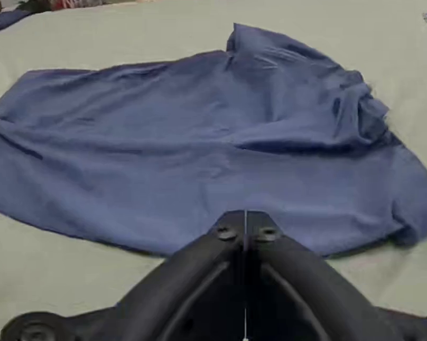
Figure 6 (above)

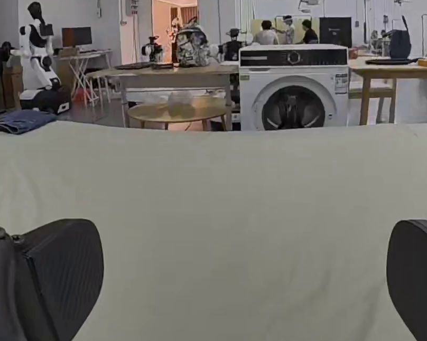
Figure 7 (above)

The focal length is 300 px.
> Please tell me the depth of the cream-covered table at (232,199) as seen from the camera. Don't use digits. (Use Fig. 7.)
Six hundred eighty-six millimetres.
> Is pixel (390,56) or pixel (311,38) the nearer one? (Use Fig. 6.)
Pixel (390,56).
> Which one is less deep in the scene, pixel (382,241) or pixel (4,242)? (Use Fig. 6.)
Pixel (382,241).
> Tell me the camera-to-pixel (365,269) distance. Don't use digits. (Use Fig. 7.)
Four hundred thirty-three millimetres.
